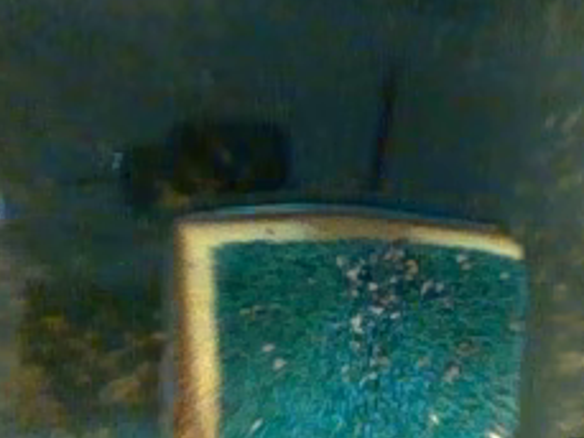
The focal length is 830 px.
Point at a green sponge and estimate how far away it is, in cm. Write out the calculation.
Position in the image: (348, 306)
Edge pixels: (171, 423), (510, 435)
Apparent size = sqrt((510 - 171)^2 + (435 - 423)^2) = 339 px
Physical size ≈ 5.1 cm
Depth = focal length * physical size / apparent size = 830 * 5.1 / 339 = 12.5 cm
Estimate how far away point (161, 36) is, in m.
0.147
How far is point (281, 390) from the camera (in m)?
0.120
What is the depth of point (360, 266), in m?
0.121
